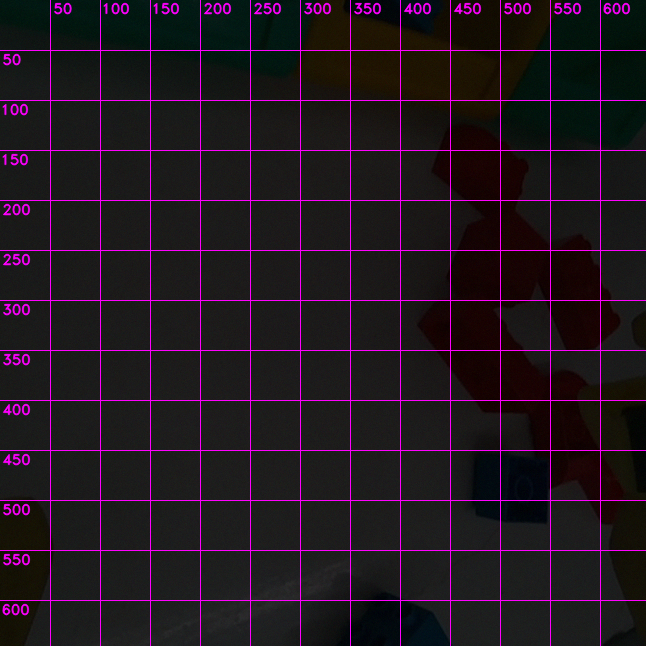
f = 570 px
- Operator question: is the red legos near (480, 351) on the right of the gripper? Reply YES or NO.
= YES
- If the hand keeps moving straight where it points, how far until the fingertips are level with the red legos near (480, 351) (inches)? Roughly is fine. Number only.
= 6
